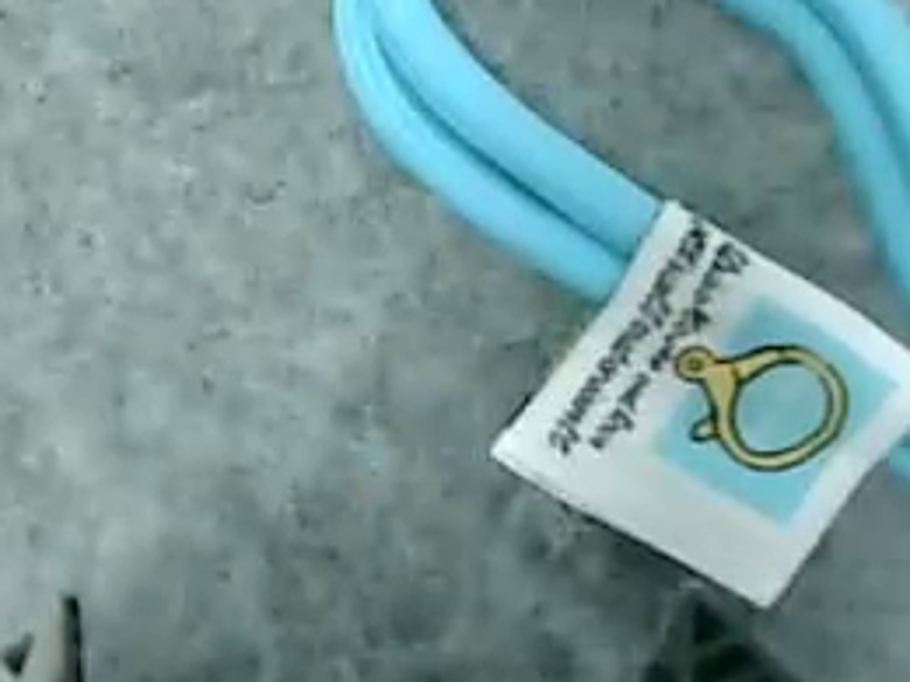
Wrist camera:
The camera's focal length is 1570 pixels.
<question>Looking at the white tag @ (x=719, y=410), how wide is it?
[A] 22 cm
[B] 11 cm
[C] 5 cm
[D] 3 cm</question>
<answer>[D] 3 cm</answer>
